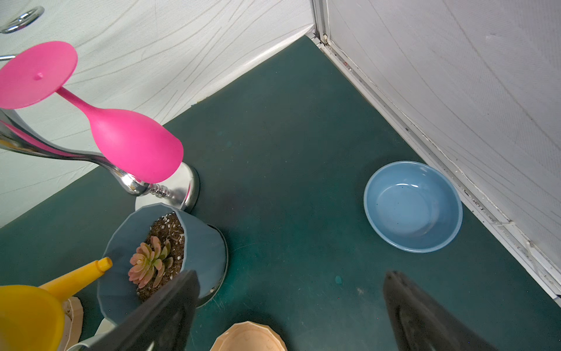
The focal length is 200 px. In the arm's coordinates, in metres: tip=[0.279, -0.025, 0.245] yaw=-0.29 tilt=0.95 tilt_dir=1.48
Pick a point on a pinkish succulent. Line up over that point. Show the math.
Pinkish succulent: at (148, 262)
Going straight down, the gripper lands at: (327, 281)
Gap right in the image ~ -0.233 m
Gap up in the image ~ 0.020 m
Image right, in the arm's axes = (cos(yaw), sin(yaw)) = (cos(-0.29), sin(-0.29)) = (0.958, -0.286)
Image up, in the arm's axes = (-sin(yaw), cos(yaw)) = (0.286, 0.958)
Move = gap right * image right + gap up * image up = -0.233 * (0.958, -0.286) + 0.020 * (0.286, 0.958) = (-0.217, 0.086) m
New position = tip + move = (0.279, -0.025) + (-0.217, 0.086) = (0.062, 0.061) m
Length of the move = sqrt((-0.217)**2 + 0.086**2) = 0.233 m
Lined up to begin with (within 0.02 m)? 0.233 >= 0.02, so no
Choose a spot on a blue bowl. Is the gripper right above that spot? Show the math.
Blue bowl: at (412, 206)
Going straight down, the gripper lands at: (327, 281)
Gap right in the image ~ 0.138 m
Gap up in the image ~ 0.097 m
Image right, in the arm's axes = (cos(yaw), sin(yaw)) = (cos(-0.29), sin(-0.29)) = (0.958, -0.286)
Image up, in the arm's axes = (-sin(yaw), cos(yaw)) = (0.286, 0.958)
Move = gap right * image right + gap up * image up = 0.138 * (0.958, -0.286) + 0.097 * (0.286, 0.958) = (0.160, 0.053) m
New position = tip + move = (0.279, -0.025) + (0.160, 0.053) = (0.439, 0.028) m
Length of the move = sqrt(0.160**2 + 0.053**2) = 0.169 m
Lined up (within 0.02 m)? 0.169 >= 0.02, so no
